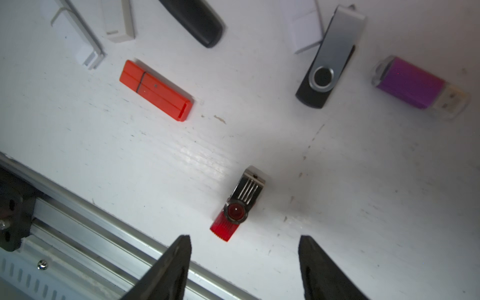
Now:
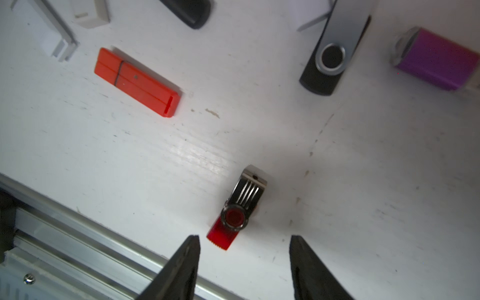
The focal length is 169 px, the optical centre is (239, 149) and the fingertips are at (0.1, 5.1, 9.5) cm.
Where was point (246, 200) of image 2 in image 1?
[246, 197]
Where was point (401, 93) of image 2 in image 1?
[381, 108]
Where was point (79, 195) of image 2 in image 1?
[95, 188]
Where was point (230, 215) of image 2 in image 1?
[232, 209]
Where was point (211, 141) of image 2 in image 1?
[217, 144]
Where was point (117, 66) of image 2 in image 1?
[140, 76]
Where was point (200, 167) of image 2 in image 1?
[206, 166]
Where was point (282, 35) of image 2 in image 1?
[282, 56]
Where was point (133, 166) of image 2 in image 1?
[147, 163]
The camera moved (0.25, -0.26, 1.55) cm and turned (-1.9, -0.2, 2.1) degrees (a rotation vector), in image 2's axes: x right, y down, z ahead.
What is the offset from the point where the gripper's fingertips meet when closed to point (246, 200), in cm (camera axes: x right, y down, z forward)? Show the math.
Match in image 1: (246, 197)
Lens distortion: small
With the camera's turn undone = (246, 197) rotated by (1.9, 0.2, -2.1) degrees = (248, 191)
Disparity in y = 191 − 200 = -9 px, too small to triangulate
Depth by eye ≈ 10.6 cm
Right of the camera ≈ 0.4 cm
Down from the camera ≈ 3.0 cm
From the fingertips = (right, down, depth) − fingertips = (0.4, 3.0, 10.6) − (0.1, 5.1, 9.5) = (0.3, -2.1, 1.1) cm
Would the fingertips close on that exact spot? no
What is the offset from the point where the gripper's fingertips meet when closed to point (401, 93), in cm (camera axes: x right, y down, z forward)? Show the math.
Match in image 1: (381, 108)
Lens distortion: small
With the camera's turn undone = (381, 108) rotated by (1.9, 0.2, -2.1) degrees = (382, 97)
Disparity in x = 382 − 401 = -19 px
Pixels from centre = 382 − 239 = 143 px
Depth = (focal length × move right − pixels from centre × move ahead) / disparity = (169 × 0.25 − 143 × 1.55) / (-19) = (42.25 − 221.65) / (-19) = -179.4 / (-19) = 9.4 cm
Right of the camera = (x − centre x) × depth / focal length = (401 − 239) × 9.4 / 169 = 9.0 cm
Down from the camera = (y − centre y) × depth / focal length = (93 − 149) × 9.4 / 169 = -3.1 cm
From the fingertips = (right, down, depth) − fingertips = (9.0, -3.1, 9.4) − (0.1, 5.1, 9.5) = (8.9, -8.2, -0.1) cm
Would the fingertips close on that exact spot? no
